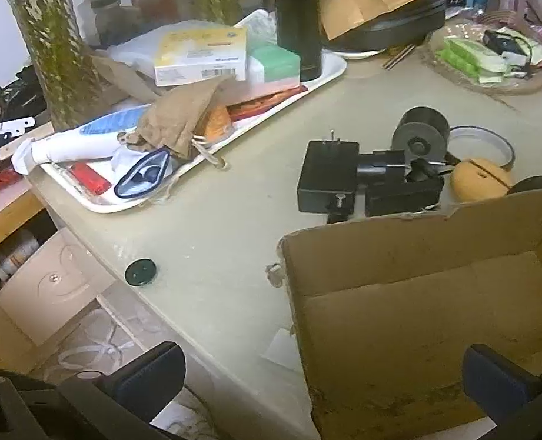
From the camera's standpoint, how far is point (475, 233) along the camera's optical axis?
0.32 metres

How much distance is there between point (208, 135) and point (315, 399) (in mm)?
346

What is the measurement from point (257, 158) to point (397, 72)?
294 mm

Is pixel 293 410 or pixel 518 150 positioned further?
pixel 518 150

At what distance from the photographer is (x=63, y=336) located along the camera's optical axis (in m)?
0.86

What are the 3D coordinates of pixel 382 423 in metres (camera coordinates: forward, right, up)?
(0.217, 0.060, -0.113)

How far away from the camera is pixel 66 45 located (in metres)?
0.49

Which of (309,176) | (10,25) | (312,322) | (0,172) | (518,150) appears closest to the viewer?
(312,322)

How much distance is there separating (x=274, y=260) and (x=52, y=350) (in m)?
0.71

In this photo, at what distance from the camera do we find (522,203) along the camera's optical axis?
0.30m

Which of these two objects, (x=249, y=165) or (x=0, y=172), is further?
(x=0, y=172)

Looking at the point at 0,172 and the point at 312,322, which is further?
the point at 0,172

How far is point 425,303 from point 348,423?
14.4cm

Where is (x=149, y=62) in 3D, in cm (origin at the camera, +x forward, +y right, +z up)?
(55.1, -16.8, 21.3)

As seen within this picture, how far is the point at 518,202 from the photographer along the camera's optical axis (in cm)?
30.1

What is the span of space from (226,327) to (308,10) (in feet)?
1.46

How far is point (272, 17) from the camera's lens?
23.28 inches

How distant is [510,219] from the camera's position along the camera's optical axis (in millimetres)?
312

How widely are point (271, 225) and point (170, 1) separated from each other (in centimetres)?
68.7

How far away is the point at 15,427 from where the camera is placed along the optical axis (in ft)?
0.22

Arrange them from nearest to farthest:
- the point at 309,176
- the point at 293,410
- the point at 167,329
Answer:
the point at 293,410
the point at 167,329
the point at 309,176

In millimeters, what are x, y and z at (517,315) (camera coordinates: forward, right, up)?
(300, 194, -74)

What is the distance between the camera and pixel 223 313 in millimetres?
351
